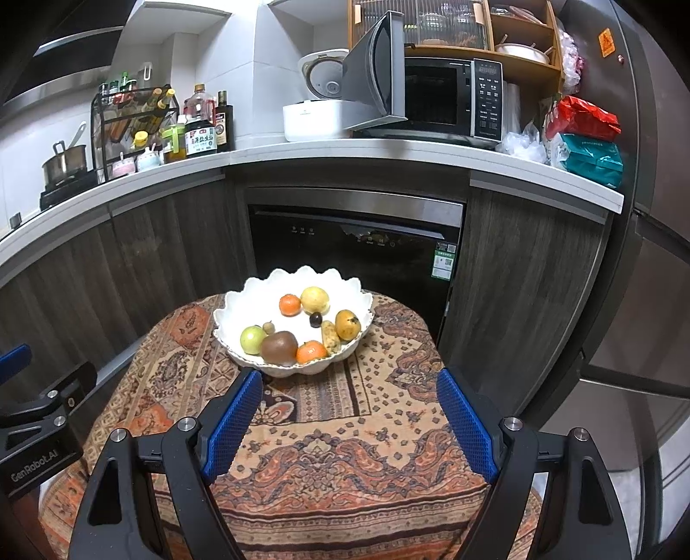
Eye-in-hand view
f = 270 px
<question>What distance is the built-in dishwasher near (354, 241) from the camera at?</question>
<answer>Approximately 639 mm.</answer>
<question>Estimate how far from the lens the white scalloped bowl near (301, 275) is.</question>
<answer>Approximately 574 mm.</answer>
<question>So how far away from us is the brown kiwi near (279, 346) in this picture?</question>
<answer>Approximately 399 mm.</answer>
